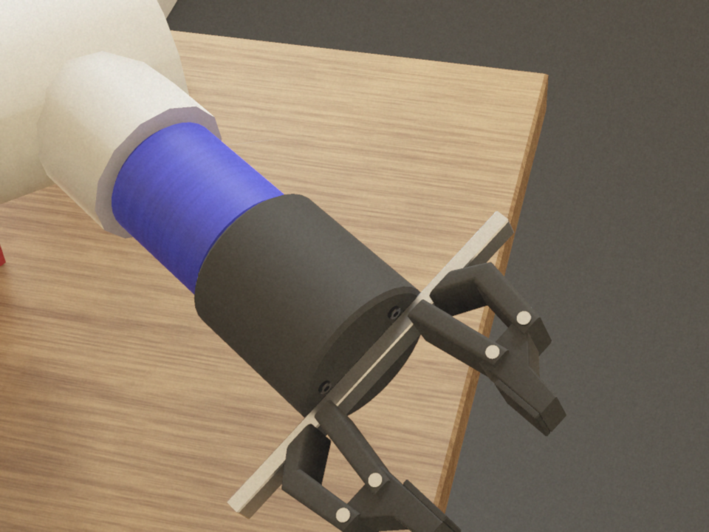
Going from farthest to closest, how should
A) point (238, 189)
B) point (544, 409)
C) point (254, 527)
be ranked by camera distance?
point (254, 527) > point (238, 189) > point (544, 409)

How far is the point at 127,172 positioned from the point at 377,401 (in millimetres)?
185

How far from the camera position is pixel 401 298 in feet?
1.490

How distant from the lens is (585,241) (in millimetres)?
1680

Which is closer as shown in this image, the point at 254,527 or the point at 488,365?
the point at 488,365

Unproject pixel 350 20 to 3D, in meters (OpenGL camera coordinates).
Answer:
(-0.006, 0.369, -2.040)

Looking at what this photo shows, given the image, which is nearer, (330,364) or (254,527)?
(330,364)

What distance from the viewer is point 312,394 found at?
0.451m

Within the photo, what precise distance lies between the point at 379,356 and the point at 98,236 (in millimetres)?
294

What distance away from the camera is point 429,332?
453mm

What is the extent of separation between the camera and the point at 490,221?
1.522ft

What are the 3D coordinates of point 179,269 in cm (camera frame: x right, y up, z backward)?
(-6.3, -0.1, -48.6)

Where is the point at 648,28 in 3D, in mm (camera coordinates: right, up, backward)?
(432, 348, -1990)

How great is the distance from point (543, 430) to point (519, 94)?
37.2cm

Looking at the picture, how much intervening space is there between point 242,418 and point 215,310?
0.160 meters

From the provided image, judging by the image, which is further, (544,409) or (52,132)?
(52,132)

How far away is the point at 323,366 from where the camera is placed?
0.444 metres

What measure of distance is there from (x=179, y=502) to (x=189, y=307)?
116 mm

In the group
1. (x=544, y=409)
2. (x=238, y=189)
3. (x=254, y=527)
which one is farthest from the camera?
(x=254, y=527)

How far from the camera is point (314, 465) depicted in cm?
45.5

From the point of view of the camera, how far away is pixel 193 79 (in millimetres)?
803

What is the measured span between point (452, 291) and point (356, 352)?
0.038 m

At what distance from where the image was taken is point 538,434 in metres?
1.471
